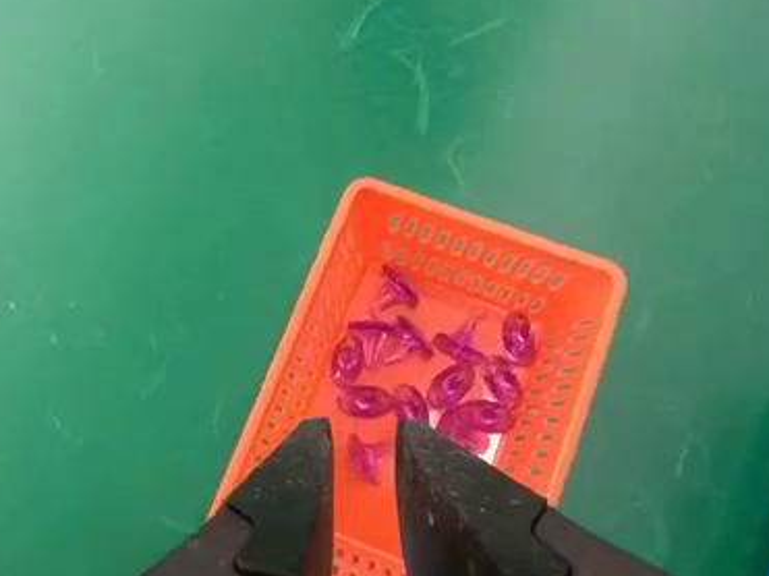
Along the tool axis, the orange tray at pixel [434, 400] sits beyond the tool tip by 6.8 inches.
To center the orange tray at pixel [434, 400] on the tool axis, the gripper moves 1.8 inches right and 3.0 inches down.
